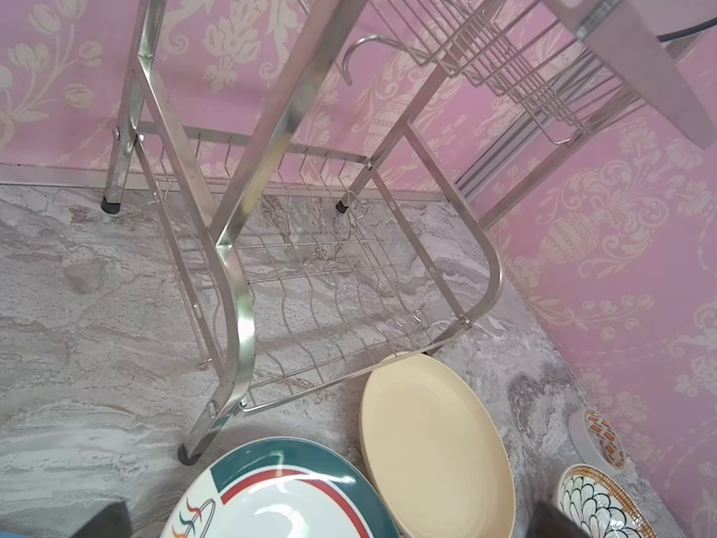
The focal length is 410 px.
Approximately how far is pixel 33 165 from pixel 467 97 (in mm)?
577

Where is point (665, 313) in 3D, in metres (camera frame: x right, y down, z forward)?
(0.497, 0.071, 0.707)

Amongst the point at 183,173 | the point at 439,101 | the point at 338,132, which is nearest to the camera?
the point at 183,173

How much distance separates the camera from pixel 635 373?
0.738 m

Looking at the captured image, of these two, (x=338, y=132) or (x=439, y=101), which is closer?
(x=338, y=132)

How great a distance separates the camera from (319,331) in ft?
1.465

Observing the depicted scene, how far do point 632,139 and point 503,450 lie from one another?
54.2 cm

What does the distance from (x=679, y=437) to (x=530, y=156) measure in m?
0.514

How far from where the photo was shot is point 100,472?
0.840 feet

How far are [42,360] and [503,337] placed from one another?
60.8 centimetres

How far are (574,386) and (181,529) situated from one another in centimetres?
66.9

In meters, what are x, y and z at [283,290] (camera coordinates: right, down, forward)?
(-0.084, 0.023, 0.449)

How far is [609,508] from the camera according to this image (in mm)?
537

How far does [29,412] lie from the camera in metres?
0.251

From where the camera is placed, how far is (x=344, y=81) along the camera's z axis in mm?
502

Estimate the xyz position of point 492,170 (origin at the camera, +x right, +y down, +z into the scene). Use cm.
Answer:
(26.4, -18.3, 86.1)

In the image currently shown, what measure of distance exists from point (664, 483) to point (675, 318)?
0.869ft

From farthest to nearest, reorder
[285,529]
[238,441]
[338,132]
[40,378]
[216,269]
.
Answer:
[338,132], [238,441], [285,529], [40,378], [216,269]

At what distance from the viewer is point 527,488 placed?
50.0 cm

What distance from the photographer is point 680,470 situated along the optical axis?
27.73 inches

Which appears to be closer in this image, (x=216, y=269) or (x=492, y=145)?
(x=216, y=269)

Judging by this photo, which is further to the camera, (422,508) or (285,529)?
(422,508)

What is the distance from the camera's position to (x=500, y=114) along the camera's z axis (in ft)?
2.502
